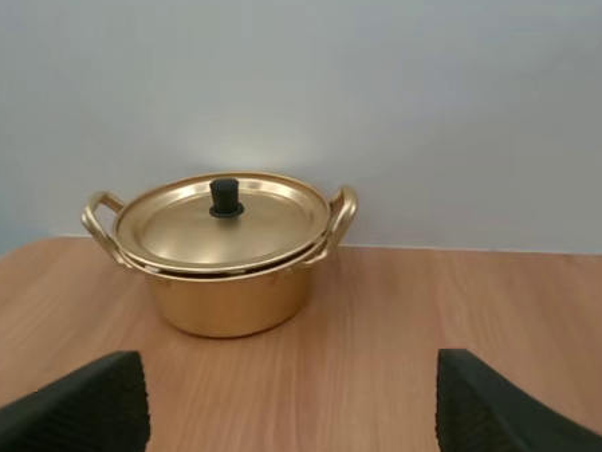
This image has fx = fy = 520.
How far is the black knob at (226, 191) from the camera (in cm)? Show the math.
Actual span ≈ 3.1 cm
Edges: (226, 177), (226, 217)
Span in pixels = 217 - 177 = 40 px
Depth = focal length * actual span / span in pixels = 520 * 3.1 / 40 = 40.3 cm
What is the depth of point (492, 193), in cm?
49.2
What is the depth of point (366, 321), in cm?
42.4
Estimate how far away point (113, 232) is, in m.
0.389
